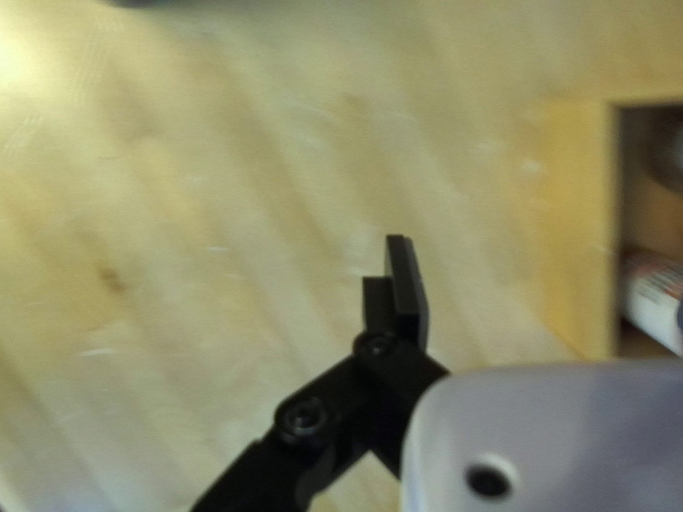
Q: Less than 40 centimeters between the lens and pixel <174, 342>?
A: yes
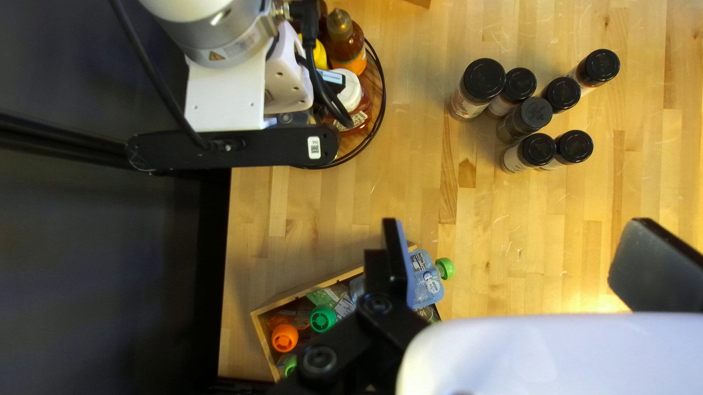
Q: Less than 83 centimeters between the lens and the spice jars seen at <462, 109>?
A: yes
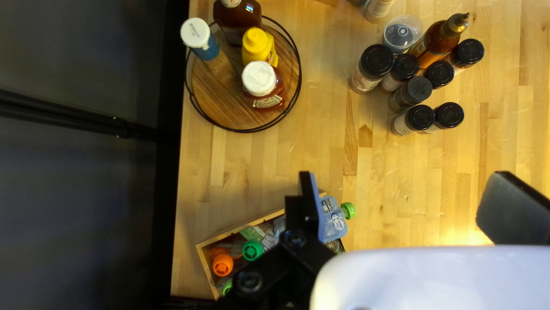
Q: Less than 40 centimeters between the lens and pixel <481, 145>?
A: no
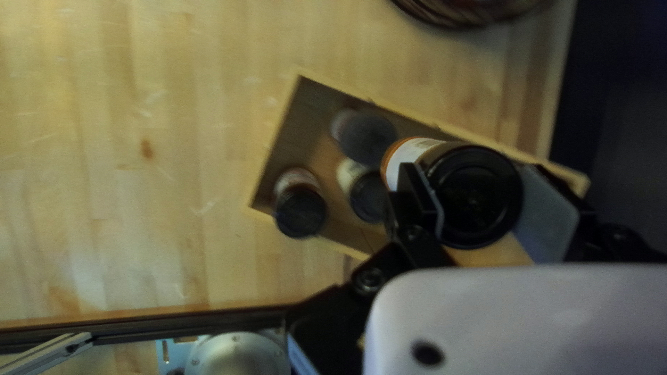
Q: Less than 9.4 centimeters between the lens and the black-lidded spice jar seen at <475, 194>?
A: no
